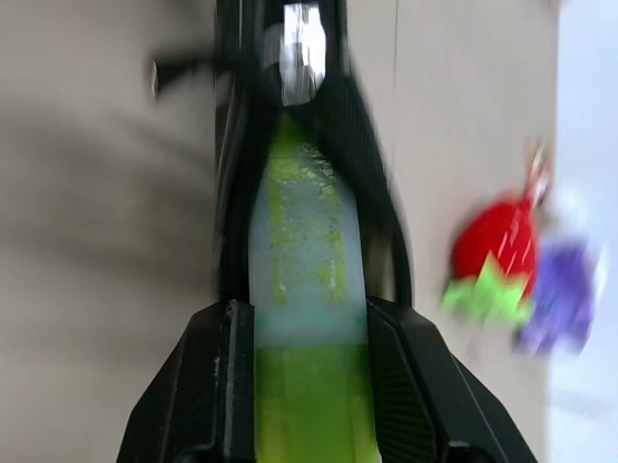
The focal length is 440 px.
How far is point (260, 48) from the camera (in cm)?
9.2
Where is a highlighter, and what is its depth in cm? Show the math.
Pixel: (311, 367)
Opposite edges: (255, 325), (366, 320)
Size in the image = √((366 − 255)² + (325 − 320)²) = 111 px
Real size ≈ 2.2 cm
Distance = focal length × real size ÷ size in the image = 440 × 2.2 ÷ 111 = 8.7 cm
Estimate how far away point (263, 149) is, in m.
0.091
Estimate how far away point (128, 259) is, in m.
0.170
